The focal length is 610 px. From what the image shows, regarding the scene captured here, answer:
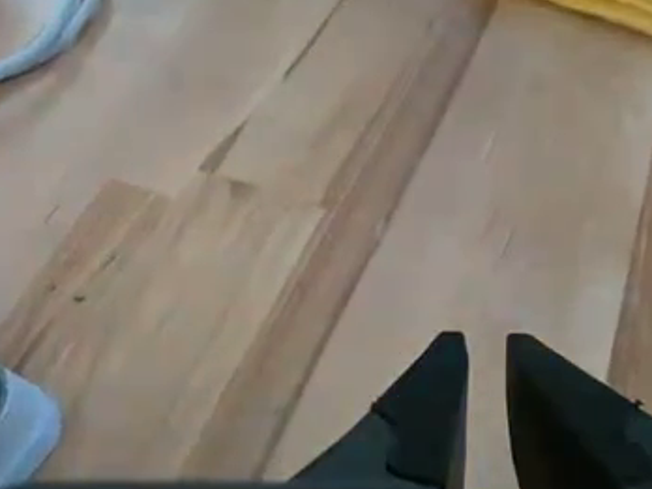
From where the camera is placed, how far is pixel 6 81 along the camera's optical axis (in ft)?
0.789

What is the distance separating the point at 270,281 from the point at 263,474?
2.15 inches

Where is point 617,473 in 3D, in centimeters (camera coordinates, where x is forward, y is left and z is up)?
(5.6, -2.9, -2.3)

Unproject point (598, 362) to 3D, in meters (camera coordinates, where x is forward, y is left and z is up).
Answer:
(0.154, -0.074, -0.032)

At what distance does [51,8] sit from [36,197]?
0.314ft

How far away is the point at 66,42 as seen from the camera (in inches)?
9.70

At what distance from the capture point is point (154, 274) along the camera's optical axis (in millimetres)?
188

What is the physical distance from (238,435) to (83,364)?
0.048 m

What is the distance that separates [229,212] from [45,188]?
60 mm

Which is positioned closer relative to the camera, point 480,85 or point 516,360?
point 516,360

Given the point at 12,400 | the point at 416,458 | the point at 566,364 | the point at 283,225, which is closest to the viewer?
the point at 416,458

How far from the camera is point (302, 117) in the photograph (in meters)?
0.216

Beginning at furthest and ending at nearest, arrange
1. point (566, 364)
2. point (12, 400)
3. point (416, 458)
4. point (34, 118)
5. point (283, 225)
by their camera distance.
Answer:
point (34, 118) > point (283, 225) > point (12, 400) > point (566, 364) > point (416, 458)

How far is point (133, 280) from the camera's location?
7.41 inches

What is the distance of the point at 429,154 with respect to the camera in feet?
0.655

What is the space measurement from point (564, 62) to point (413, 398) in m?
0.182

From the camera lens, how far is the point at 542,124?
0.200m

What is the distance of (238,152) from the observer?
0.210 metres

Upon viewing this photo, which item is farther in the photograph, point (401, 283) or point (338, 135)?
point (338, 135)

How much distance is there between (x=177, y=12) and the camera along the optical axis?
253mm

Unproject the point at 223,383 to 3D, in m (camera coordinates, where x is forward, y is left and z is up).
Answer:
(0.168, 0.026, -0.037)

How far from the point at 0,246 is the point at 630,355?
186 millimetres
